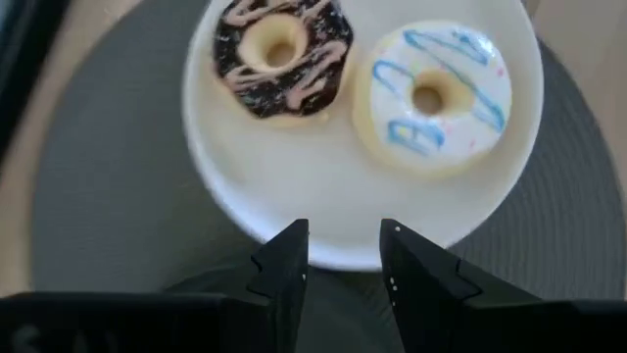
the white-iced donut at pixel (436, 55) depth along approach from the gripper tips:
70 millimetres.
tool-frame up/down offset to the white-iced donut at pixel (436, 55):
60 millimetres up.
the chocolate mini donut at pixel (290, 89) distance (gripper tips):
89 millimetres.
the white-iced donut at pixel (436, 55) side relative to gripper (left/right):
Right.
